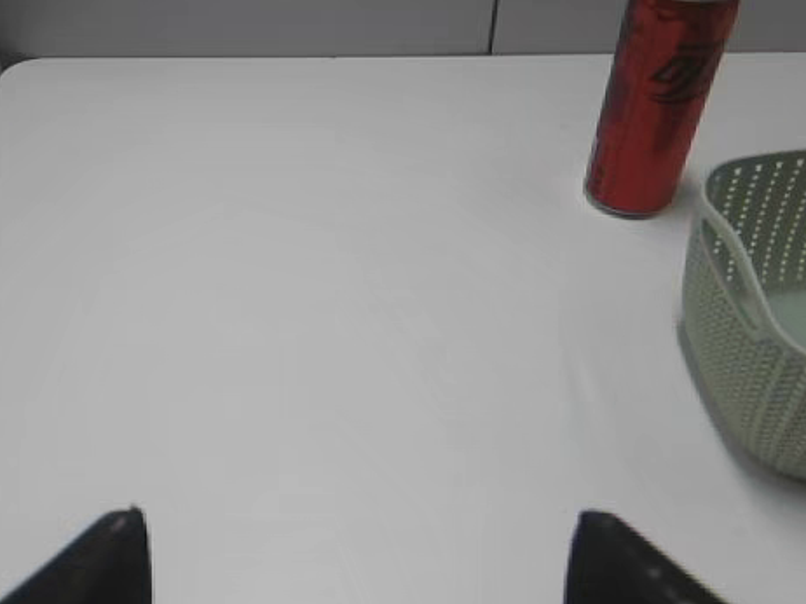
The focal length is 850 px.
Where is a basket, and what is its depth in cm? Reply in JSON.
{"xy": [787, 287], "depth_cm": 48.4}
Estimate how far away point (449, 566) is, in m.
0.382
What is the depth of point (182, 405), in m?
0.446
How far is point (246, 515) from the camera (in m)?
0.401
